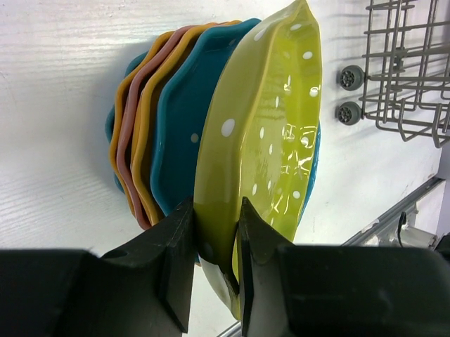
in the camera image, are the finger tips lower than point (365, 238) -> nope
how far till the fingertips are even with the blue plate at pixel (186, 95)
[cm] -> 5.5 centimeters
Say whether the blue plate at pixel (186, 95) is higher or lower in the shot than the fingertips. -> higher
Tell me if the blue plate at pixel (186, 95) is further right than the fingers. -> nope
